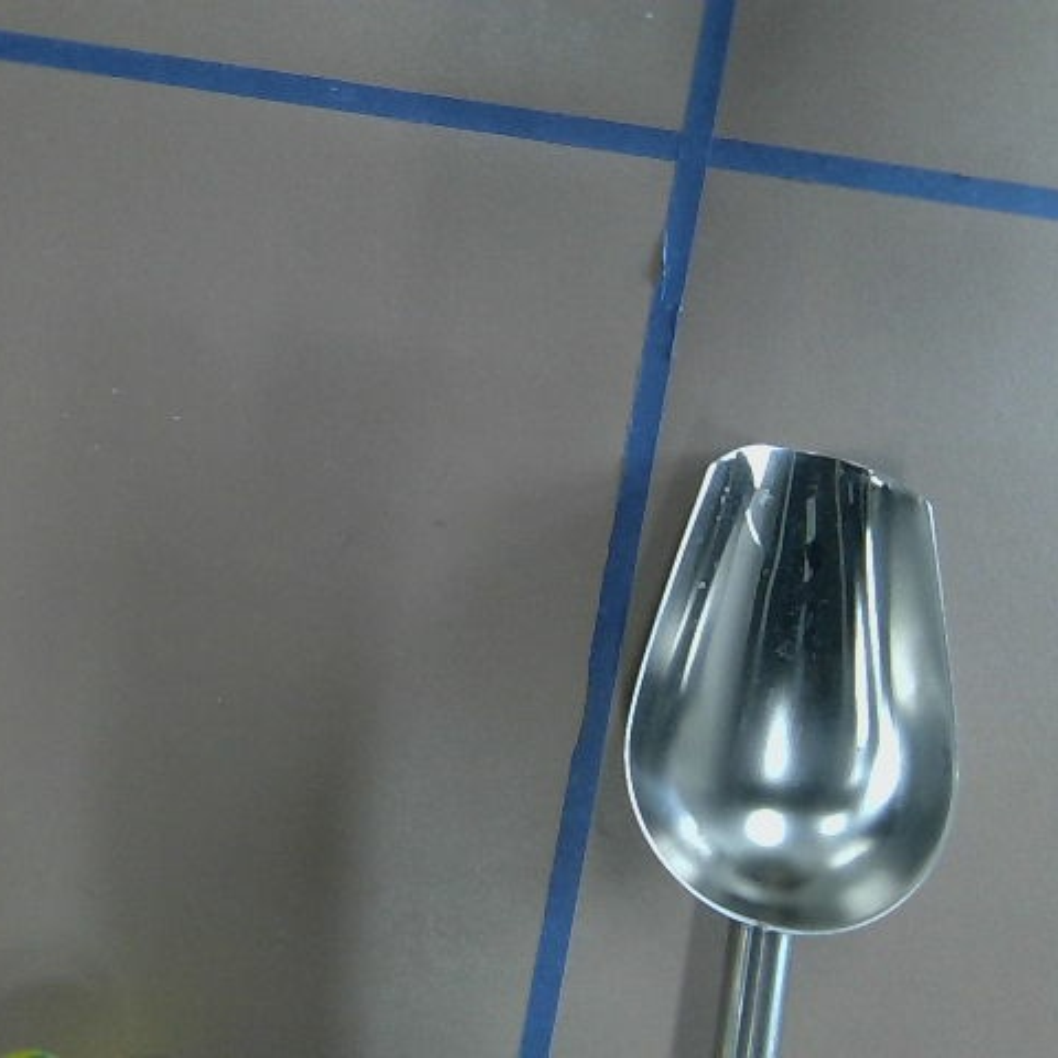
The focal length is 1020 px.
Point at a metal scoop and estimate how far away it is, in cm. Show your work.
Position in the image: (787, 743)
Edge pixels: (777, 447), (798, 934)
Span in the image = sqrt((798 - 777)**2 + (934 - 447)**2) = 487 px
Physical span ~ 14.9 cm
Depth = focal length * physical span / span in the image = 1020 * 14.9 / 487 = 31.2 cm
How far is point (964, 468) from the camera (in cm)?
33.7
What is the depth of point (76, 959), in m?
0.354
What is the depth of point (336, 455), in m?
0.347
